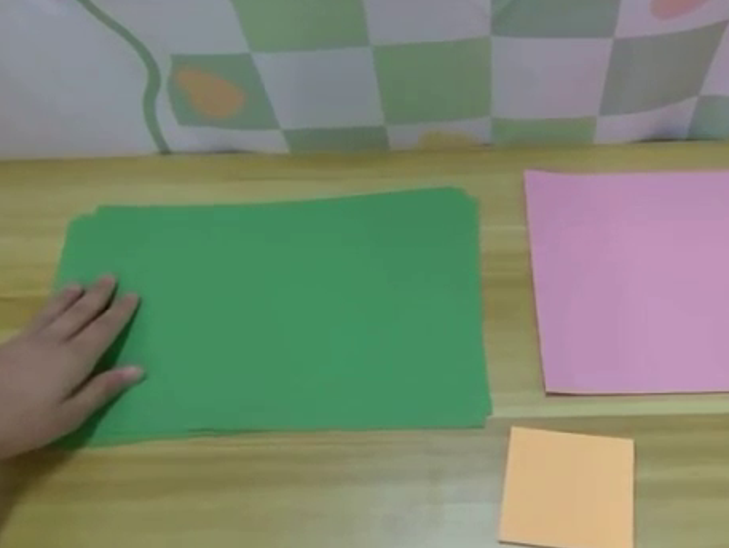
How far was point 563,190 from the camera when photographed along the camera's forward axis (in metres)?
0.576

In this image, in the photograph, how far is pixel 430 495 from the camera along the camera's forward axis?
0.448 m

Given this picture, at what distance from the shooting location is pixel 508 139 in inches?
24.47

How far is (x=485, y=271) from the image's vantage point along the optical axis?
1.782 ft

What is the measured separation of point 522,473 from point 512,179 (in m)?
0.263

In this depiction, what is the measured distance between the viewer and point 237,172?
64.6 centimetres

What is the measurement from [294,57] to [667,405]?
0.368 metres

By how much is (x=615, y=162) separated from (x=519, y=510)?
0.320 metres

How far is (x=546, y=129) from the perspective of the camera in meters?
0.606

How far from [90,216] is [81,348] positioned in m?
0.163

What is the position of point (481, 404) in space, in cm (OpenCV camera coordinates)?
(7.5, 9.2, 48.0)

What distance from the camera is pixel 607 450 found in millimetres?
444

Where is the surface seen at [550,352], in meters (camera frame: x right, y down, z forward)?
(0.124, 0.058, 0.496)

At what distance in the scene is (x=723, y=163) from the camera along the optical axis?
58.1cm

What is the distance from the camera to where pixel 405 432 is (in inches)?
18.69

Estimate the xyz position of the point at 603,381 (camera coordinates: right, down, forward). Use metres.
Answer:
(0.155, 0.078, 0.479)

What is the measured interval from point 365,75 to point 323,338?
0.713ft
